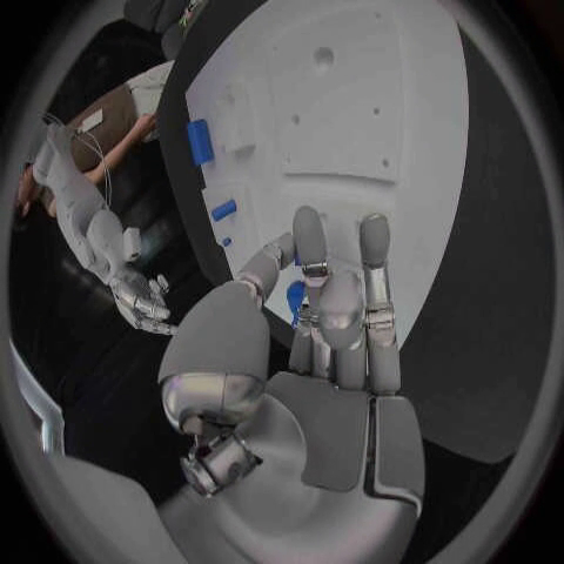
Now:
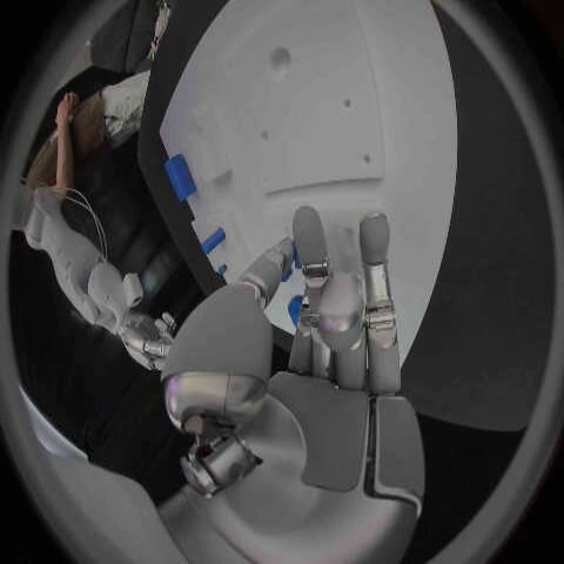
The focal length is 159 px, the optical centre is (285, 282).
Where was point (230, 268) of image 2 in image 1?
[235, 242]
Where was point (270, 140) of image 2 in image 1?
[300, 125]
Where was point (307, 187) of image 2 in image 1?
[326, 176]
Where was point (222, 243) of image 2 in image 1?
[231, 215]
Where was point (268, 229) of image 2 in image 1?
[281, 209]
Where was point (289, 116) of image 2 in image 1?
[322, 108]
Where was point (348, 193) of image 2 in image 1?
[363, 190]
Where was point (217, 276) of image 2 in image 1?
[219, 249]
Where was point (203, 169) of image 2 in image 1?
[228, 137]
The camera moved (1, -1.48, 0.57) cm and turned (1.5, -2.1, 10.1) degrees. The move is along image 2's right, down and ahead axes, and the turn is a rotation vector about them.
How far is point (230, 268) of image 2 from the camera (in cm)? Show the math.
In image 1: (235, 242)
Lens distortion: too large to triangulate
Depth by eye ≈ 28.0 cm
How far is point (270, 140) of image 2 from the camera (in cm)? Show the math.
In image 1: (300, 125)
Lens distortion: too large to triangulate
Depth by eye ≈ 11.1 cm
